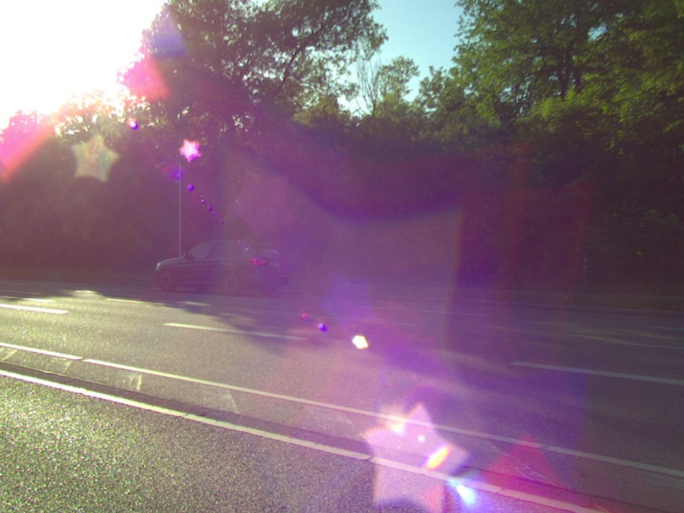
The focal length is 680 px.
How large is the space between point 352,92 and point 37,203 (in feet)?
64.4

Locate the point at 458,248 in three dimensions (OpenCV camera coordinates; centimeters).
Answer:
(415, -32, 2624)

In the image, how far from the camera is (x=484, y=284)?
25.2 m

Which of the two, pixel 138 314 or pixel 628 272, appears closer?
pixel 138 314

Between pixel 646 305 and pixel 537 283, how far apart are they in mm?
6696

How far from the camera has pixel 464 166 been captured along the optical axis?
27.3 meters

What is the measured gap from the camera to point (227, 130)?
3207 cm

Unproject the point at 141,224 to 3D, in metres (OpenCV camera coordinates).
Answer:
(-10.32, -1.60, 34.08)

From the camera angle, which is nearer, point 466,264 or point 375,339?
point 375,339

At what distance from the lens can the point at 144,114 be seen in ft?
108

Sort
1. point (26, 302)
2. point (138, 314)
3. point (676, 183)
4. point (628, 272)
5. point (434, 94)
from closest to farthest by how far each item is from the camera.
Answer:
1. point (138, 314)
2. point (26, 302)
3. point (628, 272)
4. point (676, 183)
5. point (434, 94)

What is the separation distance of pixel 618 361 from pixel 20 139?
49.7 metres

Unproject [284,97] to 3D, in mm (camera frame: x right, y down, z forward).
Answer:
(-3458, -9228, 40260)

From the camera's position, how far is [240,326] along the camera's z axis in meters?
12.0

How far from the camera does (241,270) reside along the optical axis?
19.8 meters

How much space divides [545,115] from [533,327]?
63.6ft

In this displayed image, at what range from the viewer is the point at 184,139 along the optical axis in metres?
32.8

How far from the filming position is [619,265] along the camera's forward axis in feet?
79.4

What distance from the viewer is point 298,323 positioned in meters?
12.9

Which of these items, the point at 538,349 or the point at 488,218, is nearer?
the point at 538,349

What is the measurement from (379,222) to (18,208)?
95.2ft

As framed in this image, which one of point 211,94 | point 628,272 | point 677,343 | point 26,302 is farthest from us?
point 211,94

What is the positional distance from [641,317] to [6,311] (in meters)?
14.2
